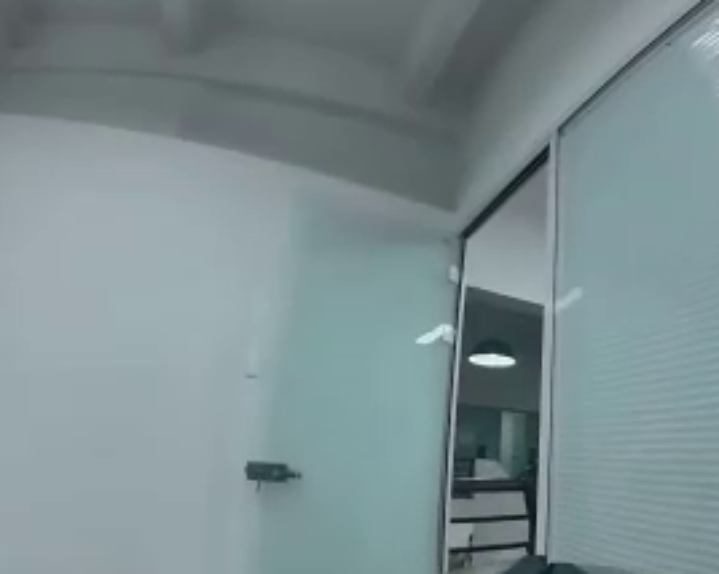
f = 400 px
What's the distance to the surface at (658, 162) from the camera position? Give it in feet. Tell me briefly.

2.9 feet from the camera.

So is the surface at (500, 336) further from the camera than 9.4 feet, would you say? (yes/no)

no

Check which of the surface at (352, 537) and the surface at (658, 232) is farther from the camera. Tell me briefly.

The surface at (352, 537) is farther.

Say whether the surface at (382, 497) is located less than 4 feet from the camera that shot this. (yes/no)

no

